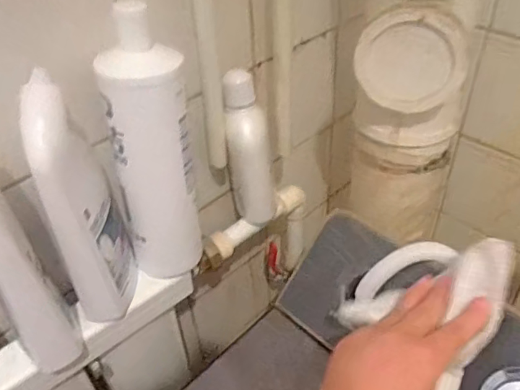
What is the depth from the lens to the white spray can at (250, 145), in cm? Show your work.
Opposite edges: (239, 67), (257, 225)
True size parallel to the image plane ≈ 18.2 cm
Size in pixels = √((257 - 239)² + (225 - 67)²) = 159 px
Focal length ≈ 480 px
Depth = focal length · true size / size in pixels = 480 · 18.2 / 159 = 54.9 cm
